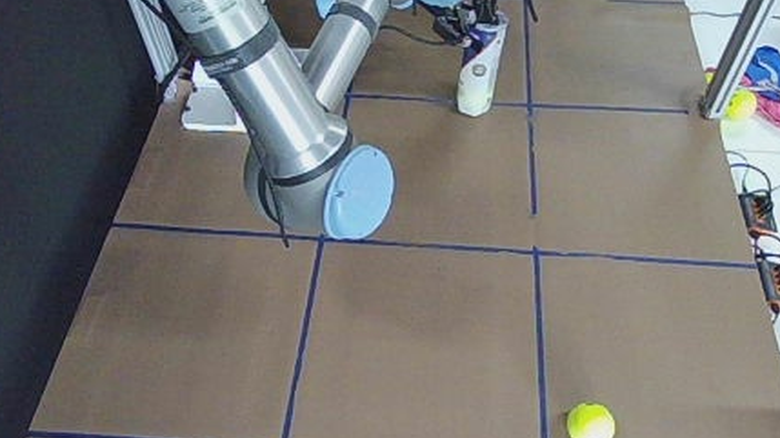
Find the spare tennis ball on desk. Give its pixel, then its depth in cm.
(742, 106), 155.1 cm
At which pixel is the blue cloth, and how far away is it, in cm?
(768, 64), 168.7 cm
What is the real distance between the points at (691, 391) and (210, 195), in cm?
94.0
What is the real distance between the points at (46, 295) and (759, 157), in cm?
151.6
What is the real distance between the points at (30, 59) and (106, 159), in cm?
35.7
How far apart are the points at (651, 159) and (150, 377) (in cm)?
104.1
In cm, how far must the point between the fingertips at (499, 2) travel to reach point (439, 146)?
30.3
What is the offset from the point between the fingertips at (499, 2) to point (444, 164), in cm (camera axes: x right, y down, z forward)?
-9.4, 27.9, 12.7
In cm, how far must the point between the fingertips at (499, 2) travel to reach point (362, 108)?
37.5
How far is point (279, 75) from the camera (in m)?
0.723
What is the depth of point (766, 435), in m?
1.036
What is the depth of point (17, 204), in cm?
110.9
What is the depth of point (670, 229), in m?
1.270
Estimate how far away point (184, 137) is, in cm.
140.4
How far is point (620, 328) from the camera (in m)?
1.146
